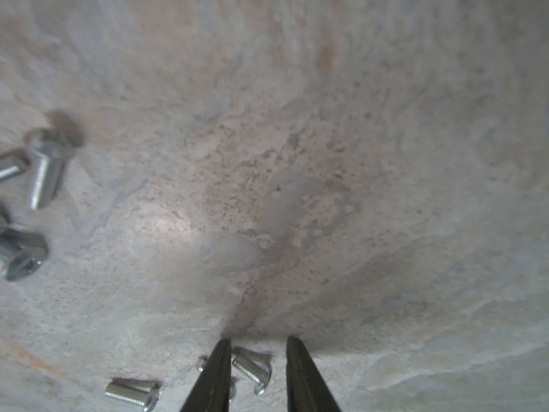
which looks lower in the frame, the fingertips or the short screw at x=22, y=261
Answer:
the fingertips
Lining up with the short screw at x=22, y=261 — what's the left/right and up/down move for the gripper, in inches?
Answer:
left by 3.0 / up by 1.7
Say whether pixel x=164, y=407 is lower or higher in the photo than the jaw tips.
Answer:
lower
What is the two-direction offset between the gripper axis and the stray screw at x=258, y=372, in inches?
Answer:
left by 0.0 / down by 0.5
